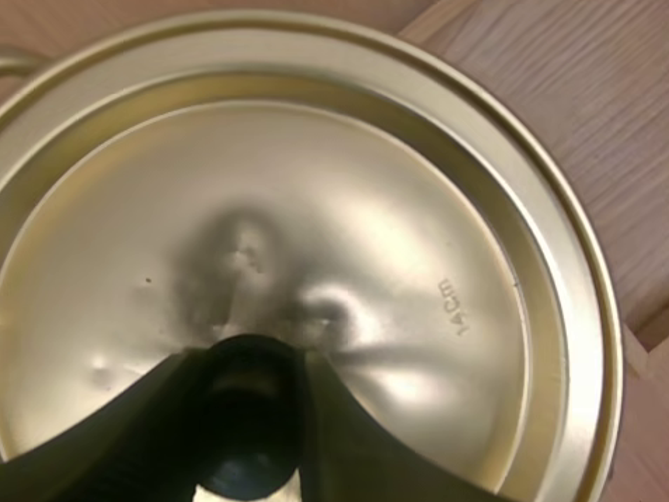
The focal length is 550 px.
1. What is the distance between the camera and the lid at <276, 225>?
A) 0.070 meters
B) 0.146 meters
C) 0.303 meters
B) 0.146 meters
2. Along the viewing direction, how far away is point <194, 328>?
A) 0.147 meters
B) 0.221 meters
A) 0.147 meters
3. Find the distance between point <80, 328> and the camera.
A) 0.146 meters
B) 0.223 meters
A) 0.146 meters
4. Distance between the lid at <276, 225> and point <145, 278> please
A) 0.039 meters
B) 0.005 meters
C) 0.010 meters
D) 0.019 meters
A) 0.039 meters
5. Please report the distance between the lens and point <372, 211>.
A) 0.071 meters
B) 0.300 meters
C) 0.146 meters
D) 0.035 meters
C) 0.146 meters
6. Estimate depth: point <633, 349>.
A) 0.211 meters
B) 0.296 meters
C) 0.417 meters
A) 0.211 meters
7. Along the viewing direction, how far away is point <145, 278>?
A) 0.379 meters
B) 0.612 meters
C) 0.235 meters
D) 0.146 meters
D) 0.146 meters
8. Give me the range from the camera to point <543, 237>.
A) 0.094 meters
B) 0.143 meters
B) 0.143 meters
